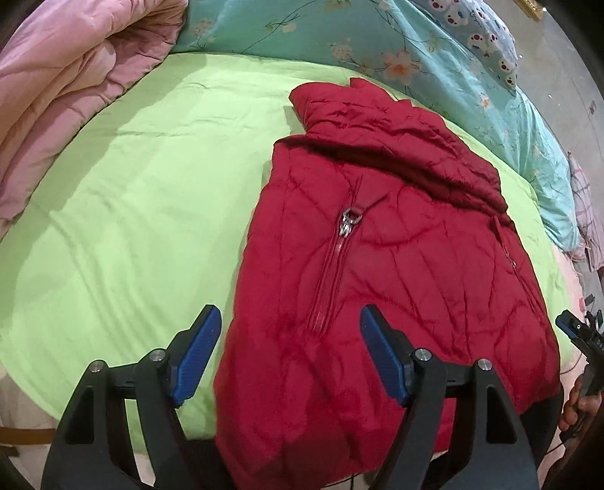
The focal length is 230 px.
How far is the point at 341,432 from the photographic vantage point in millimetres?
113

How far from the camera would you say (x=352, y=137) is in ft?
0.847

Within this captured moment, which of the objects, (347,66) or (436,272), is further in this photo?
(347,66)

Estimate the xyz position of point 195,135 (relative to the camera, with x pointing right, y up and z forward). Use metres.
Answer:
(-0.135, 0.157, 0.284)

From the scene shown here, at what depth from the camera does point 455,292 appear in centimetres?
20.6

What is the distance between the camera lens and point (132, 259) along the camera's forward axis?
177mm

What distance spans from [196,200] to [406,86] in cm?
60.7

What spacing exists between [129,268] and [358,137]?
0.289 metres

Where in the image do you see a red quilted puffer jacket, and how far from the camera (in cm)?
[396,271], 20.3 cm

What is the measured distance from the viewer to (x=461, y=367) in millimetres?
64

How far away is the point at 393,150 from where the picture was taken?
260mm

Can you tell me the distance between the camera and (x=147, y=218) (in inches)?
7.99

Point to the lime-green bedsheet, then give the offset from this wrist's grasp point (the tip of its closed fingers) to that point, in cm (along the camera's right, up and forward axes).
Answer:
(132, 189), offset (-18.1, 10.1, 8.7)

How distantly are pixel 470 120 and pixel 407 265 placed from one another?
2.202 ft

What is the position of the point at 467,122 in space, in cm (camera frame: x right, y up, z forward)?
(55.3, 39.2, 49.6)

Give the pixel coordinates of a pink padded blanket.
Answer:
(76, 75)

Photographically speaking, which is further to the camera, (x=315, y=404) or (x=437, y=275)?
(x=437, y=275)

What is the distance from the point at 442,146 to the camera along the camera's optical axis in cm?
29.3

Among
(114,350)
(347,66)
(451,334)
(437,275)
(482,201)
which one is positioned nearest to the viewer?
(114,350)

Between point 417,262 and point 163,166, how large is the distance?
1.012 ft
